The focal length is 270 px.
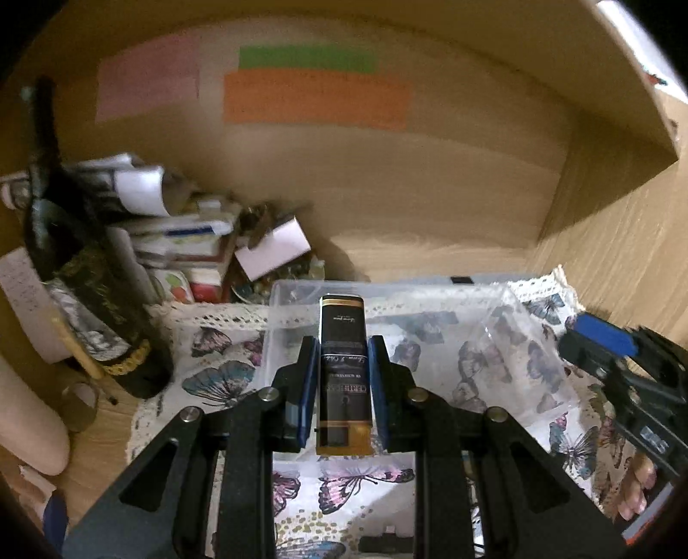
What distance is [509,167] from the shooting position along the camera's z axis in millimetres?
311

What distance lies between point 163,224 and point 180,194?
5.7cm

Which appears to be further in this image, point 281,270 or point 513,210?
point 513,210

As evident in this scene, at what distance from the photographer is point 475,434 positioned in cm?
6.1

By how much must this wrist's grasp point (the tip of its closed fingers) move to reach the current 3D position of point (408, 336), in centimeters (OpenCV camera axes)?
(7.3, 3.2, 16.1)

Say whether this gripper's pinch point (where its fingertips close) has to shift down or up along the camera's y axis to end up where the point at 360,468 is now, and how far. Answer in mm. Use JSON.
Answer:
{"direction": "down", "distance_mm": 118}

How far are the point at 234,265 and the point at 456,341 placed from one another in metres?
0.263

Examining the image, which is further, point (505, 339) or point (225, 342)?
point (505, 339)

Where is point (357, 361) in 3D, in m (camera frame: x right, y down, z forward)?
(0.006, 0.036, 0.109)

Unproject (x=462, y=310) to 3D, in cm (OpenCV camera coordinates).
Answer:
(15.9, 4.4, 33.1)

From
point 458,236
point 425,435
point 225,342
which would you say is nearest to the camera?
point 425,435

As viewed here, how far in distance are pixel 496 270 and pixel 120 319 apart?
540 millimetres

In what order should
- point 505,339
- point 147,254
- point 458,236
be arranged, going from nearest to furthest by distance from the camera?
point 147,254, point 505,339, point 458,236

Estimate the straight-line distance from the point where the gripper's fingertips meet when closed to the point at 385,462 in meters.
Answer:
0.129

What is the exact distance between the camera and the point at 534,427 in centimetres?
19.6

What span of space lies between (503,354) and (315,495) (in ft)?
0.863

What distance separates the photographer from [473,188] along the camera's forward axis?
32.8 cm

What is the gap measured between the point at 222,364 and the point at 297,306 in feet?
0.312

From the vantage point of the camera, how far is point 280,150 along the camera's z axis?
0.853ft

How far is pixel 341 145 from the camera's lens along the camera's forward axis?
0.269 m

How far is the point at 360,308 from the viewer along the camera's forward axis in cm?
12.8

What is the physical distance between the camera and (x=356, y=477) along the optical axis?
0.164m

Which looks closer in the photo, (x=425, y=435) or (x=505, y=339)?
(x=425, y=435)

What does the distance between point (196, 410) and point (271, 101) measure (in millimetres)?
276

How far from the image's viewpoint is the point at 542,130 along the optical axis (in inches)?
10.60

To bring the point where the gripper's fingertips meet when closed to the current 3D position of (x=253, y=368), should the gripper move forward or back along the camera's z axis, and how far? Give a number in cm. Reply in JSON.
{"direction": "forward", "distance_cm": 10.1}

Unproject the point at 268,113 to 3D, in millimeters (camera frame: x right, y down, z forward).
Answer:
(-80, -173, 231)
